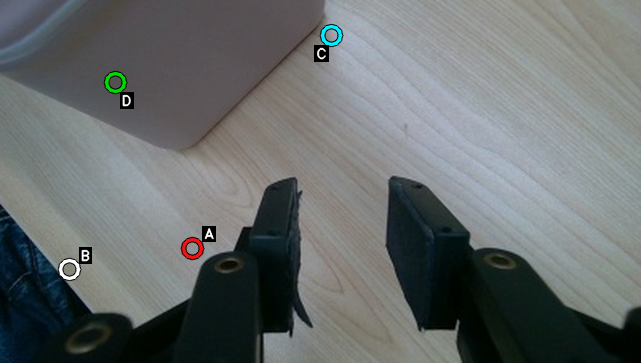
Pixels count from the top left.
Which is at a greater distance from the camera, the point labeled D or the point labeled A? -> the point labeled A
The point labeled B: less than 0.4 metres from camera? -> yes
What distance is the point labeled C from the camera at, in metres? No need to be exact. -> roughly 0.23 metres
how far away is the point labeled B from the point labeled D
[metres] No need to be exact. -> roughly 0.15 metres
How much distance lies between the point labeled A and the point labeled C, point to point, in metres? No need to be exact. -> roughly 0.17 metres
